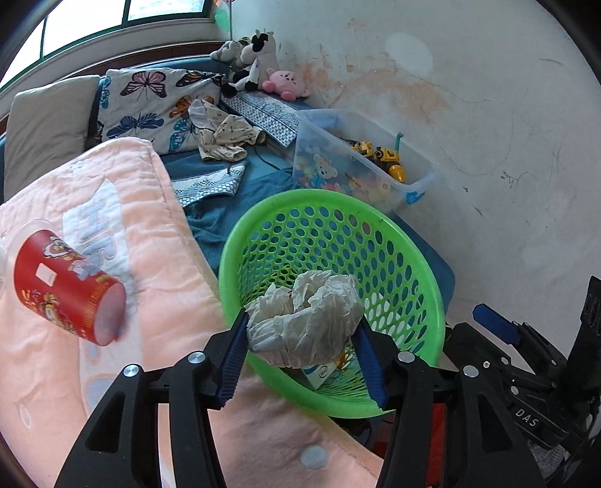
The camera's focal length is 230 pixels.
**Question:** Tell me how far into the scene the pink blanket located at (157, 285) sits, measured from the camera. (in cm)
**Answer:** 18.3

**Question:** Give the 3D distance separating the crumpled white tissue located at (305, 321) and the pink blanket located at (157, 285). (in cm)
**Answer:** 15.6

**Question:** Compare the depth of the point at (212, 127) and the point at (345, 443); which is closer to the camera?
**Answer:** point at (345, 443)

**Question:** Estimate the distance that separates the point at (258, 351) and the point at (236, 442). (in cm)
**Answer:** 10.3

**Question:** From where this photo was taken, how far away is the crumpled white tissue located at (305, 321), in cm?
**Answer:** 10.2

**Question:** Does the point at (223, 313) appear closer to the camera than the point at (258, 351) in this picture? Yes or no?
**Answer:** no

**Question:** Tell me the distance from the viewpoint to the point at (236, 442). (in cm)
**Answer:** 12.8

